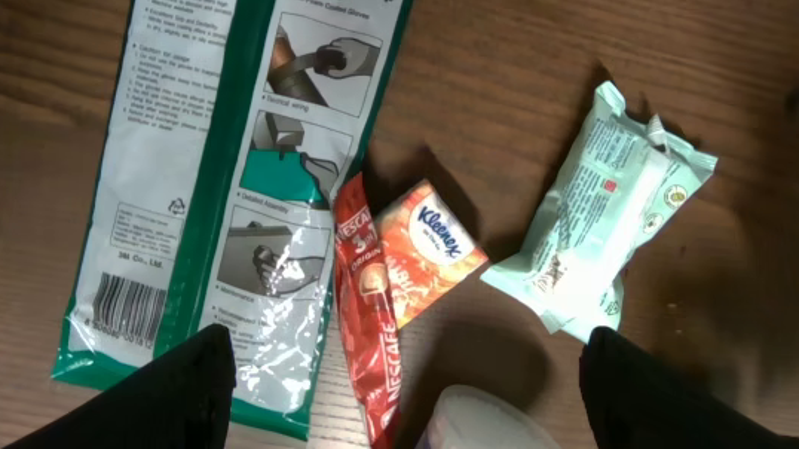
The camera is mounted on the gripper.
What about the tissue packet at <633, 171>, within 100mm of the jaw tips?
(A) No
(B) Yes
(A)
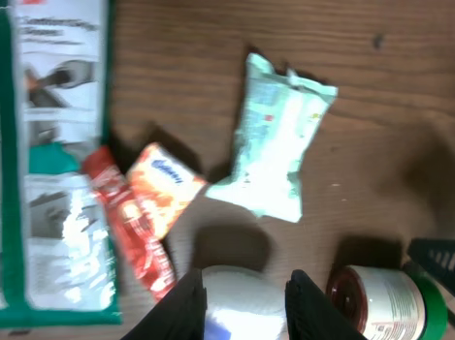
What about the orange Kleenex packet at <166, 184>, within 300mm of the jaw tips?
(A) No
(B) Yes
(B)
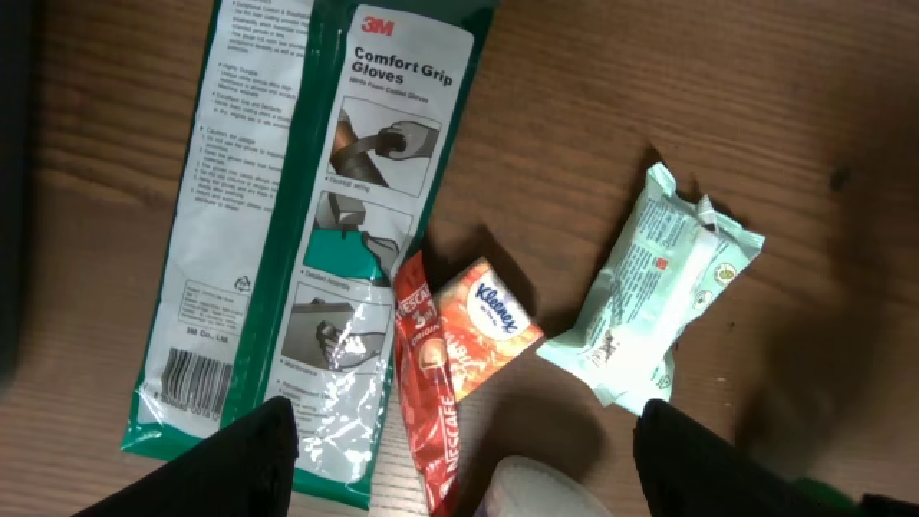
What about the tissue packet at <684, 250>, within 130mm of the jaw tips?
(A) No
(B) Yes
(A)
